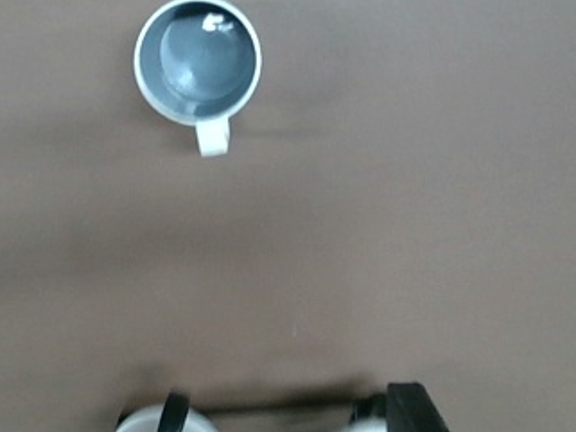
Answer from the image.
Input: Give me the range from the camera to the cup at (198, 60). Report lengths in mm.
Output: 528 mm or so.
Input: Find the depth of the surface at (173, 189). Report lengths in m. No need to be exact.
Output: Estimated at 0.56 m.
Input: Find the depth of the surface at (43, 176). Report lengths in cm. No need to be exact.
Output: It's roughly 55 cm from the lens.
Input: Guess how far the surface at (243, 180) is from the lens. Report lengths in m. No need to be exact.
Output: It's about 0.56 m away.
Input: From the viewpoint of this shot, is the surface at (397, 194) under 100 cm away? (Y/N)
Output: Y.
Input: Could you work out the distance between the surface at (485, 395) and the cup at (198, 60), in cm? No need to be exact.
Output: Around 37 cm, point to point.
